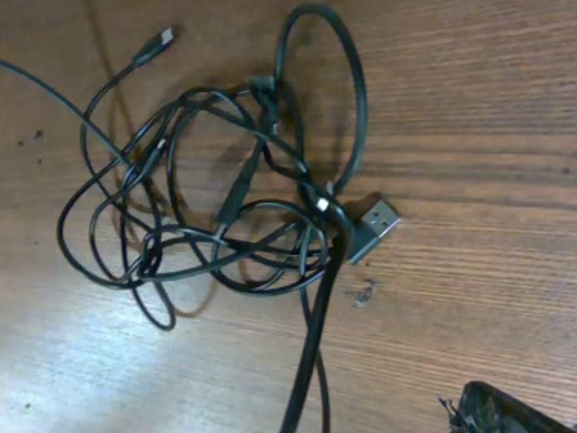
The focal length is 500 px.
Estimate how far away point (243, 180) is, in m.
0.261
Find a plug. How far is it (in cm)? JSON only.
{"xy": [376, 221], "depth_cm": 22.6}
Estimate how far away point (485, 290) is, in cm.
20.8
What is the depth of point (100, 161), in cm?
31.7
